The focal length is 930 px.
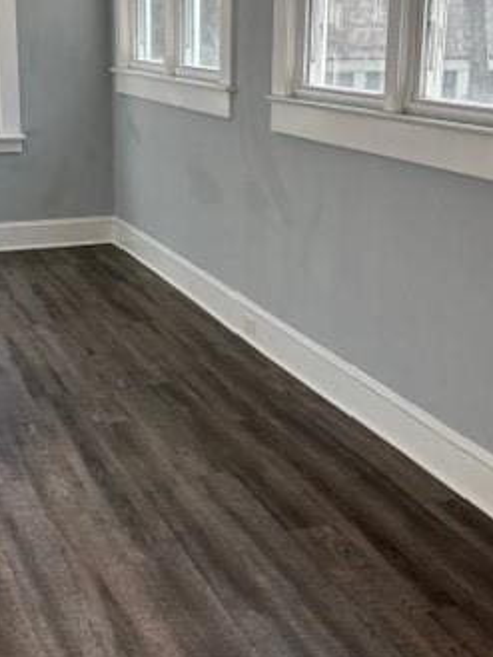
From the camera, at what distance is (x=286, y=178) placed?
395 cm

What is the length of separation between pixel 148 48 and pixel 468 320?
333 centimetres

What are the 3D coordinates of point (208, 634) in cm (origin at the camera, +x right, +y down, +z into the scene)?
(-10, 75, 237)

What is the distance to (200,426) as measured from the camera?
3.53 m

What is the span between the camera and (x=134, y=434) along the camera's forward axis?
135 inches

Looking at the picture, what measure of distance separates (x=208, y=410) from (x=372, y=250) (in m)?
0.89

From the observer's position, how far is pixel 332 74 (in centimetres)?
364

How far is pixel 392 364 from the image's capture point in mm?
3387

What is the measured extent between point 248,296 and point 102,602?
2.18 meters

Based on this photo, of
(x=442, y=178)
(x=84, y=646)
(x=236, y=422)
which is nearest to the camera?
(x=84, y=646)

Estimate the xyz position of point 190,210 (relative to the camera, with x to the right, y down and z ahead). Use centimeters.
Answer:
(-30, -64, 502)

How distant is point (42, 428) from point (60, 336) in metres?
1.05

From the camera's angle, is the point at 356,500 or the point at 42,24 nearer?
the point at 356,500

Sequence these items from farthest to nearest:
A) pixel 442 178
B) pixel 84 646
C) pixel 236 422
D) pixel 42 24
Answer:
1. pixel 42 24
2. pixel 236 422
3. pixel 442 178
4. pixel 84 646

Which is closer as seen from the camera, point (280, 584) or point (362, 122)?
point (280, 584)

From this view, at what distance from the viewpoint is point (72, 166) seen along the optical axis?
6.10 metres

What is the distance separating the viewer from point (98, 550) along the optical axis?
270cm

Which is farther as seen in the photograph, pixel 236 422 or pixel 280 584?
pixel 236 422

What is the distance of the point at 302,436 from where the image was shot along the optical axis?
346 cm

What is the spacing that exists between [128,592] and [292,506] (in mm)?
661

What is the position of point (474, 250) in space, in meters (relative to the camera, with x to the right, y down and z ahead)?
(0.70, -0.24, 2.89)

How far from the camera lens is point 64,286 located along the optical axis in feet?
17.3

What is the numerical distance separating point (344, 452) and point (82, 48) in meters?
3.70
